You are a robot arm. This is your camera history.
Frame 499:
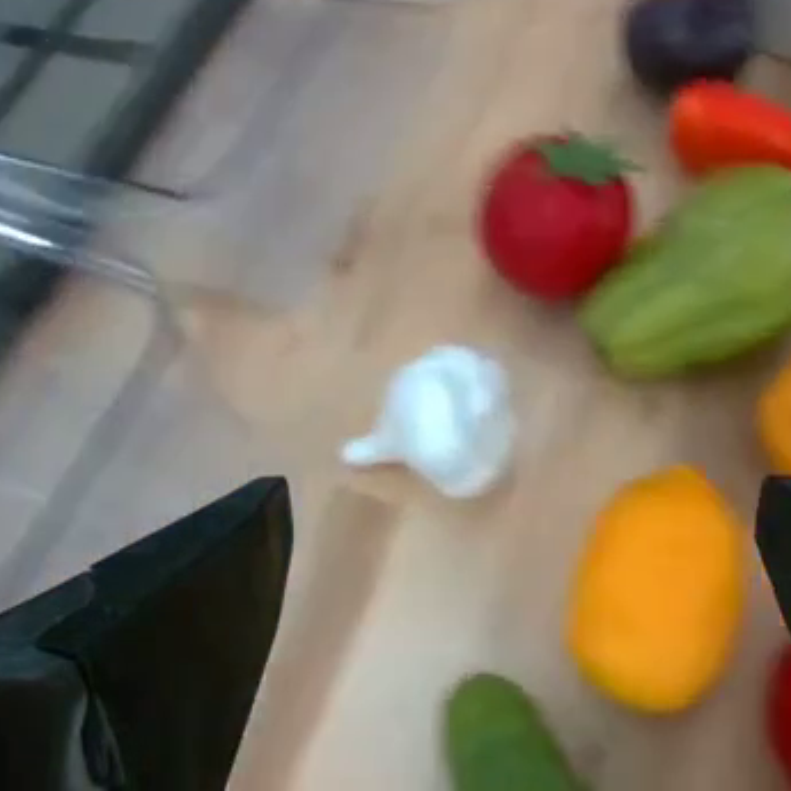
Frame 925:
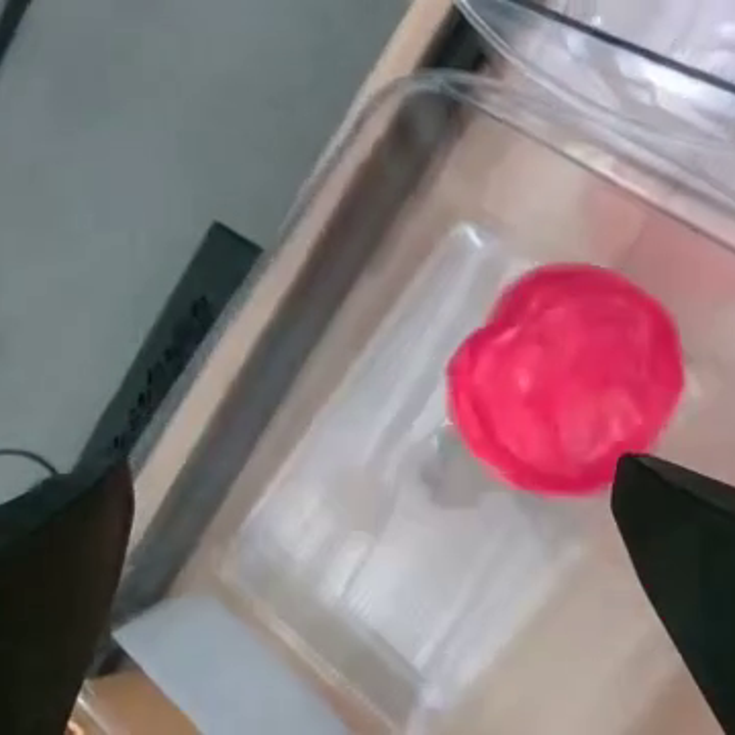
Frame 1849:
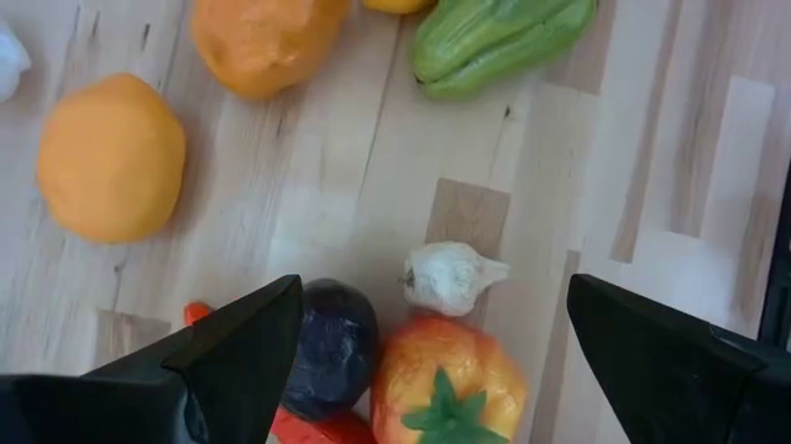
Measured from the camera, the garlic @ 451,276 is 202 mm away.
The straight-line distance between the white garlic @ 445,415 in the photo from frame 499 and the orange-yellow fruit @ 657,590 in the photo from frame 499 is 93 mm.
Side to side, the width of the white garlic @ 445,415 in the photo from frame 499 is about 51 mm.
